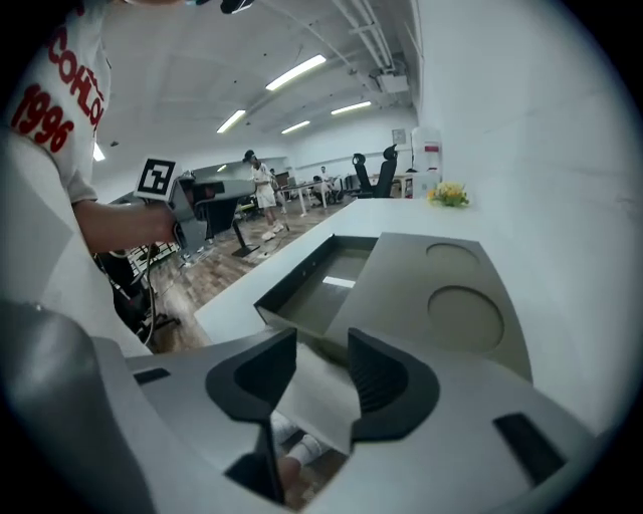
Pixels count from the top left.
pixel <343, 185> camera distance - 573.7 cm
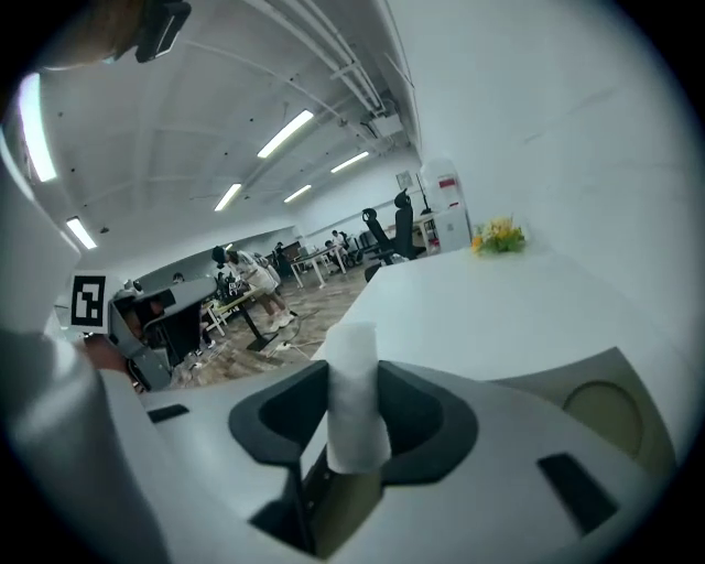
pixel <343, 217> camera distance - 534.6 cm
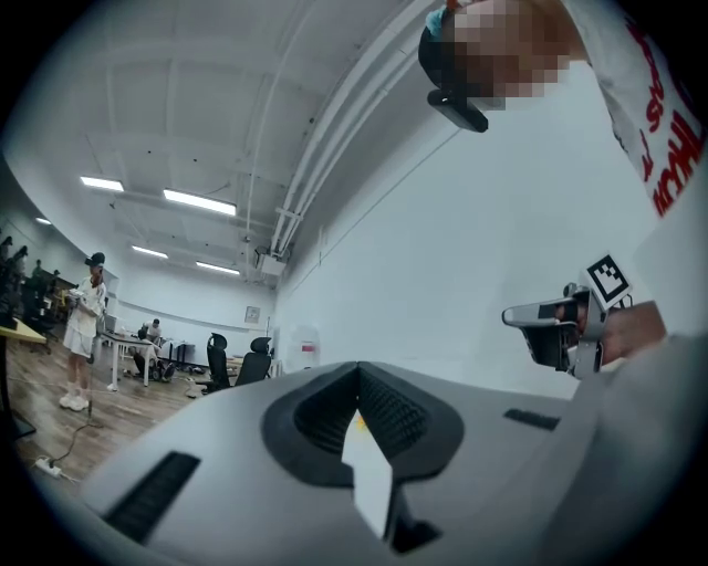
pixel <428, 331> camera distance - 67.3 cm
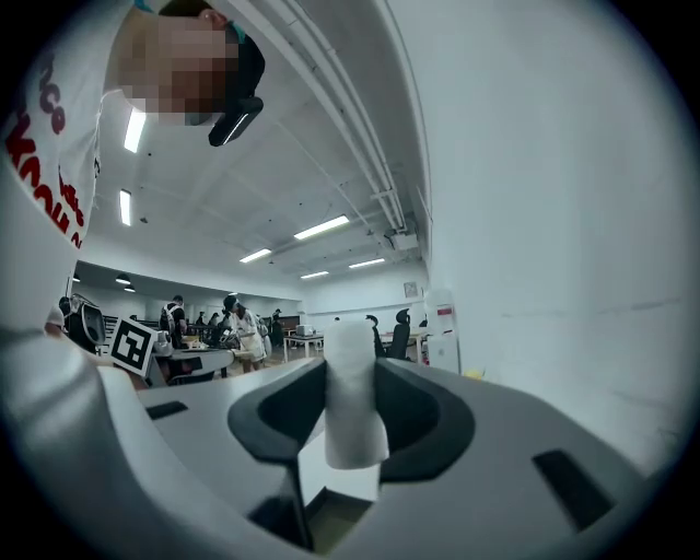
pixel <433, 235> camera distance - 201.6 cm
